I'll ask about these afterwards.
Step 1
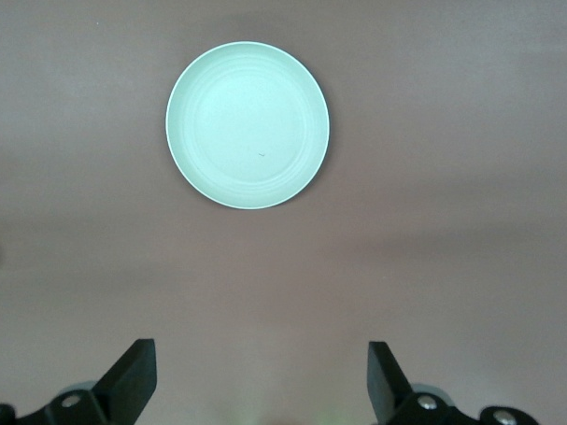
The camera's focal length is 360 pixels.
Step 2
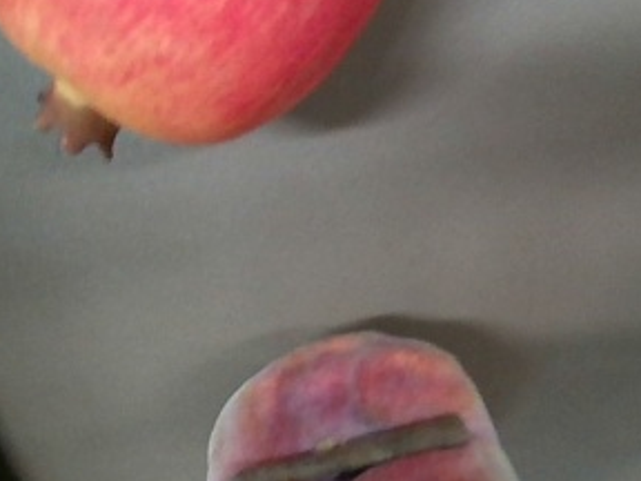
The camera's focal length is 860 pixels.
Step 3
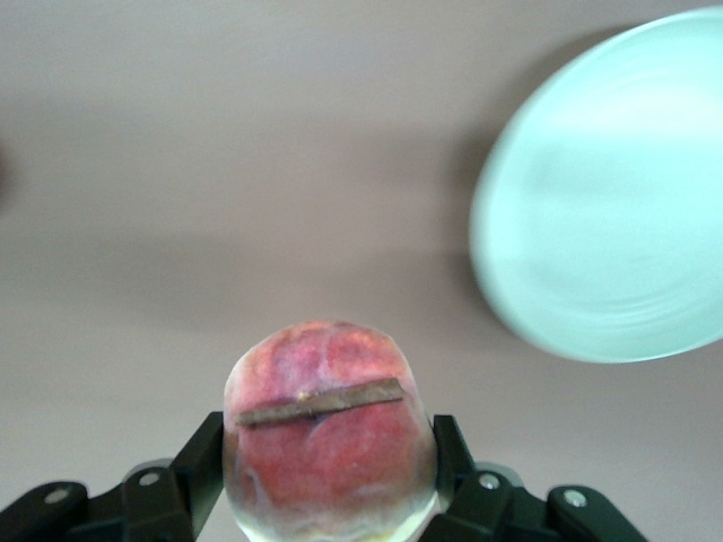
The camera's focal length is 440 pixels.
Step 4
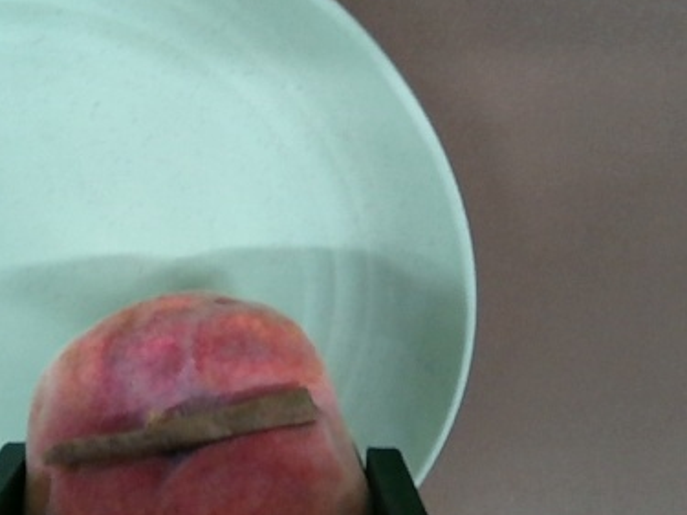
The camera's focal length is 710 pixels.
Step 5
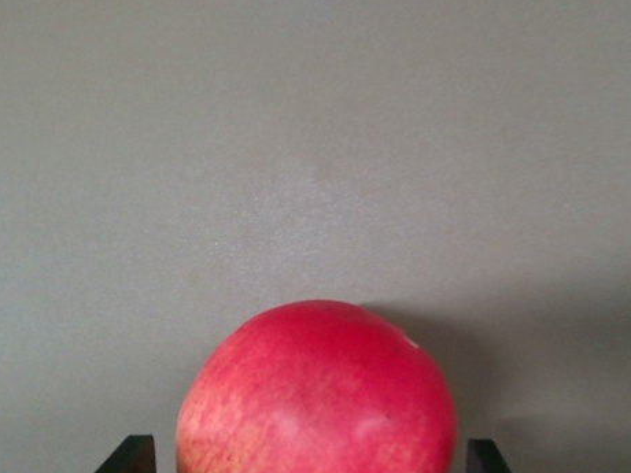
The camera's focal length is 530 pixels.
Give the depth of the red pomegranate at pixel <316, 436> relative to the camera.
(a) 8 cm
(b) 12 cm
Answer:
b
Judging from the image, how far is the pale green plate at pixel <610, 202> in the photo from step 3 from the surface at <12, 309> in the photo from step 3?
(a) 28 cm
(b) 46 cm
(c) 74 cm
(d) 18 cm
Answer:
b
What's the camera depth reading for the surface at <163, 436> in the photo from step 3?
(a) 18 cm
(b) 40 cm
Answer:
b
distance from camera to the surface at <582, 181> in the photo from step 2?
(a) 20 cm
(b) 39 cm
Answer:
a
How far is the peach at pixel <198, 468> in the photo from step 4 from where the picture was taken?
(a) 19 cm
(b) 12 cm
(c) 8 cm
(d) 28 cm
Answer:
b
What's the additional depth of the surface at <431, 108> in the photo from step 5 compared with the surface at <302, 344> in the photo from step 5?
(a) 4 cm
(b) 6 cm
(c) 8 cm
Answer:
b
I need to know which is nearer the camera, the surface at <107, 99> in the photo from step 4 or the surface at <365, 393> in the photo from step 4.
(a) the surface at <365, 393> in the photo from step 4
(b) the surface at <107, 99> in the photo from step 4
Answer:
b
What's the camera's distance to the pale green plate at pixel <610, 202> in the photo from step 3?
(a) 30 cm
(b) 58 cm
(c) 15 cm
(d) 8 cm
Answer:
a
